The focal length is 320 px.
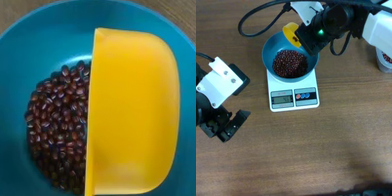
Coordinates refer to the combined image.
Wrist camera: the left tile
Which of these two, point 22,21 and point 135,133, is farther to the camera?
point 22,21

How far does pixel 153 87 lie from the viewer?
0.351 feet

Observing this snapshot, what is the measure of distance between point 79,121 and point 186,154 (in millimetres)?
90

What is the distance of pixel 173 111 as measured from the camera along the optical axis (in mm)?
109

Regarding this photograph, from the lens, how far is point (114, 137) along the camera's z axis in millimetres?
101

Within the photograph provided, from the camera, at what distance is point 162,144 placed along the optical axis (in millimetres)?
106

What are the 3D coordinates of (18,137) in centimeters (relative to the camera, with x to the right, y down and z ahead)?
(-6.5, 3.2, 25.8)

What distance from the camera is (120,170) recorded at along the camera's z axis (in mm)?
102

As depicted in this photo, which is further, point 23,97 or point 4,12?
point 4,12

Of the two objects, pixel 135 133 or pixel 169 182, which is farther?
pixel 169 182

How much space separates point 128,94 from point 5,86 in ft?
0.516

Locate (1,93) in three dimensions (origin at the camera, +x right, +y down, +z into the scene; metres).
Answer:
(-0.072, -0.003, 0.237)

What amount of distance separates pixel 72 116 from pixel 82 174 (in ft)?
0.160

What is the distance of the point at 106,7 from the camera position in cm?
22.2

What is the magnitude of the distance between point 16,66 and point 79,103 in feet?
0.193

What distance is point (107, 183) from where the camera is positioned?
0.102m

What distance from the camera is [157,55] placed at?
11.3 centimetres
